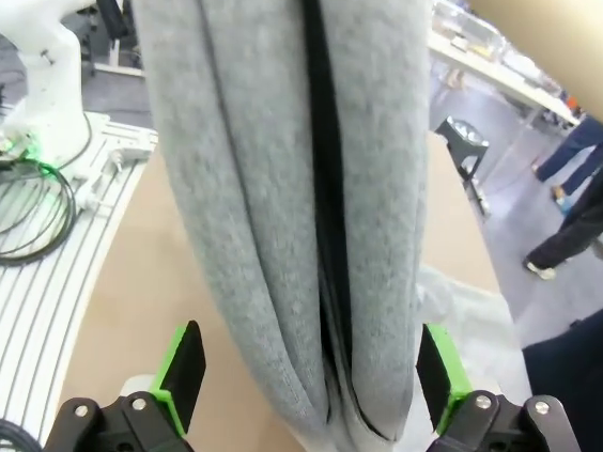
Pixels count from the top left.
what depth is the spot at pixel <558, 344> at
About 19.5 inches
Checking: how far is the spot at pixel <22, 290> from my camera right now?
About 19.2 inches
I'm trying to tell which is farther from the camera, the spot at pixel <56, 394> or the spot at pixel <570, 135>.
The spot at pixel <570, 135>
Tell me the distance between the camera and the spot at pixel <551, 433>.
About 2.6 inches
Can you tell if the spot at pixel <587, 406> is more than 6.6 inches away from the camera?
Yes
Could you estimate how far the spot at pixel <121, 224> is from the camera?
About 17.9 inches
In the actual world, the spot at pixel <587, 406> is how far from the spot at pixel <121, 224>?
About 26.1 inches
